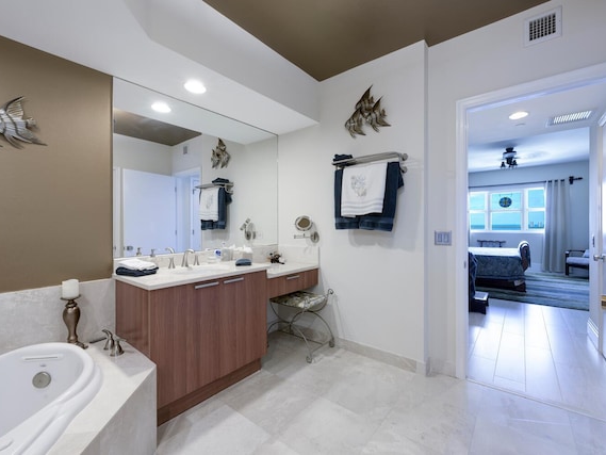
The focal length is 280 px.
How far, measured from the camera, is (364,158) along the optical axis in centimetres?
235

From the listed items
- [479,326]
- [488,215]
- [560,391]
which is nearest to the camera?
[560,391]

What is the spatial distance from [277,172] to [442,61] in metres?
1.83

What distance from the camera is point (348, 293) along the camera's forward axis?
262 cm

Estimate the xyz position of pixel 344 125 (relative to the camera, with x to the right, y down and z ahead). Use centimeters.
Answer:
(40, -96, 261)

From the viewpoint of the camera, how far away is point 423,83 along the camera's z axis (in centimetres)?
216

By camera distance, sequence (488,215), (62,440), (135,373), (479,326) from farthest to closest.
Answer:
(488,215)
(479,326)
(135,373)
(62,440)

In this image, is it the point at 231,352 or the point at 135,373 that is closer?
the point at 135,373

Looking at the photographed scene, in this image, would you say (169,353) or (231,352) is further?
(231,352)

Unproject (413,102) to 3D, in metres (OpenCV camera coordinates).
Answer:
(0.90, -1.00, 2.21)

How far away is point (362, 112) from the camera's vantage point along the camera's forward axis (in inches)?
97.4

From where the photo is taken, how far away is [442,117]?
216 centimetres

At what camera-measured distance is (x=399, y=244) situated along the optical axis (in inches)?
90.2

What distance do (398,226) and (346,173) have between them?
0.66 metres

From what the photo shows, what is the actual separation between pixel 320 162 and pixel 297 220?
25.1 inches

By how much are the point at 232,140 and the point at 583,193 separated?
7.68 meters

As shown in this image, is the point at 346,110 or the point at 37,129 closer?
the point at 37,129

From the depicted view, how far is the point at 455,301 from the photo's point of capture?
210cm

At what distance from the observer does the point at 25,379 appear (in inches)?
57.6

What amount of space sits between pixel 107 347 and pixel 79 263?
1.83 ft

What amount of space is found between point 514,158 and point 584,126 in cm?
223

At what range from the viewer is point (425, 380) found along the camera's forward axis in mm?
2096

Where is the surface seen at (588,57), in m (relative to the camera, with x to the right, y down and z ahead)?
(1.74, -1.04, 1.63)
